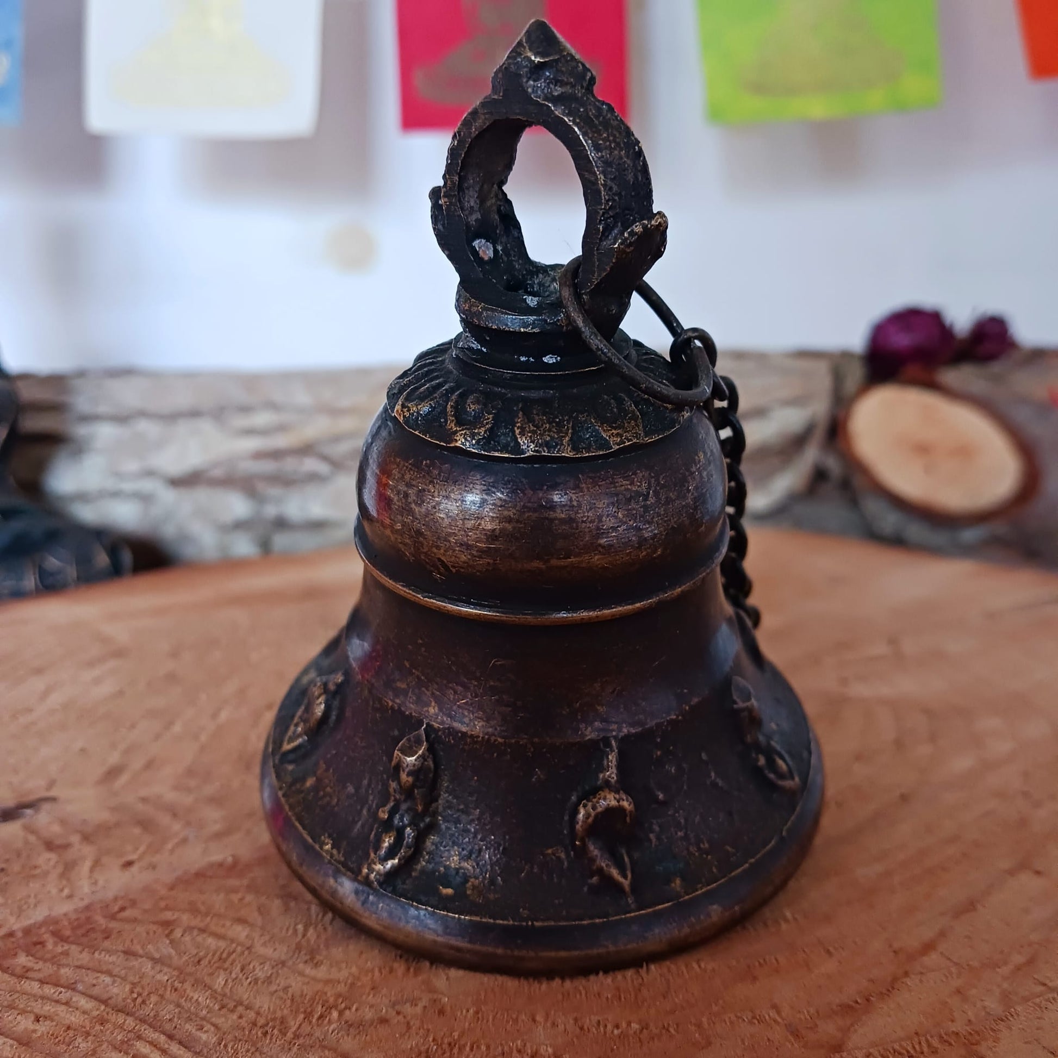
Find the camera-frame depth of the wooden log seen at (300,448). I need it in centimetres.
43 cm.

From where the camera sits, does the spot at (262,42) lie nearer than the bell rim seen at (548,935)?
No.

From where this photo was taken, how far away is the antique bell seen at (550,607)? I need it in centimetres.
25 cm.

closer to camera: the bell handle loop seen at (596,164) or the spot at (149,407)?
The bell handle loop seen at (596,164).

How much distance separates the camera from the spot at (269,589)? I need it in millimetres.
378 mm.

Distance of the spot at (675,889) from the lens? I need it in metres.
0.26 m.

